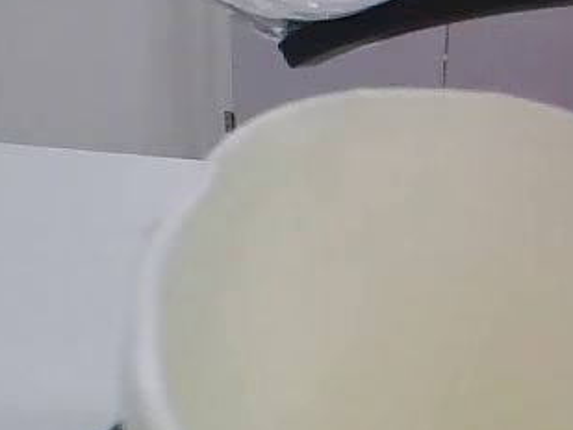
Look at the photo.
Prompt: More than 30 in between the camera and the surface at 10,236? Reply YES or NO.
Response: NO

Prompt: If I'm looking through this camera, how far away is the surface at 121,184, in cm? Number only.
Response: 52.8

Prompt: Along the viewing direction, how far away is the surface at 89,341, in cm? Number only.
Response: 39.9

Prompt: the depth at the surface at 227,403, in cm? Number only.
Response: 11.0

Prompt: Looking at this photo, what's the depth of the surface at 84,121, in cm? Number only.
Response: 107.5

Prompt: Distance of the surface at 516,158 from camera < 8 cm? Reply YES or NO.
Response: NO

